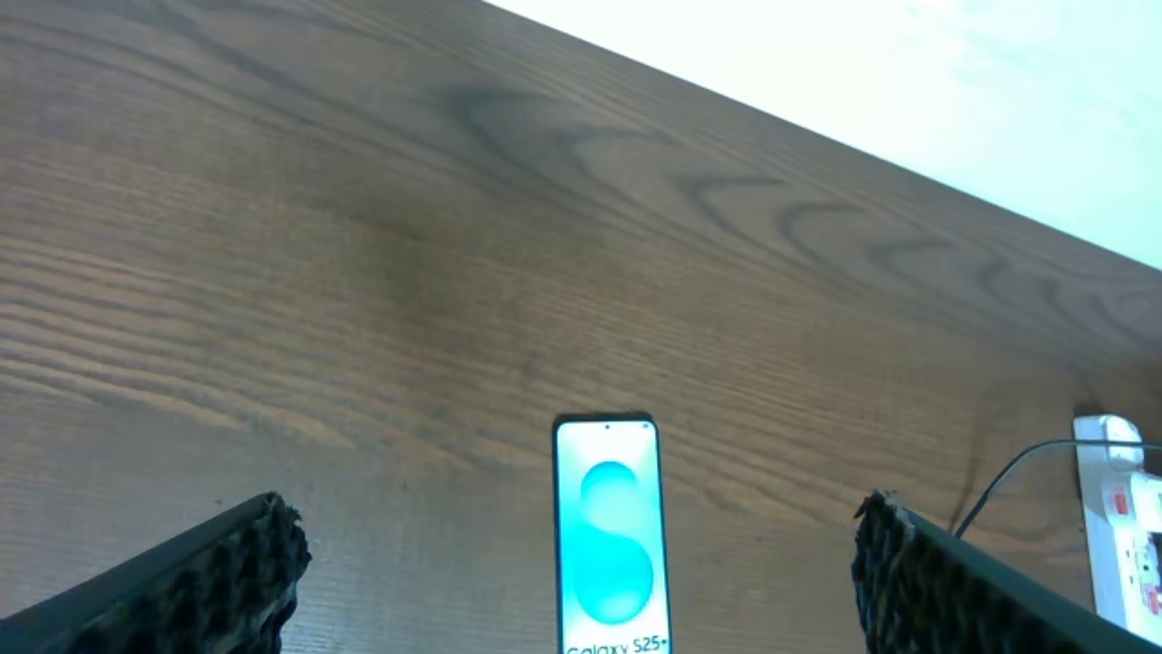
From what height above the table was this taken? About 15.2 inches
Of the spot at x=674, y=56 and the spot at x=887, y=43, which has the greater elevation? The spot at x=887, y=43
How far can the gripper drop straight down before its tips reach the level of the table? About 11.4 inches
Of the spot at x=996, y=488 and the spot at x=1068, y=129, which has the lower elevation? The spot at x=996, y=488
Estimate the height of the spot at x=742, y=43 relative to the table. About 2.2 inches
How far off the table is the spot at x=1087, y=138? About 4.2 inches
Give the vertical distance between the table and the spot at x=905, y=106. About 2.5 inches
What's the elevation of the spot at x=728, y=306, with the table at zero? About 0.0 inches
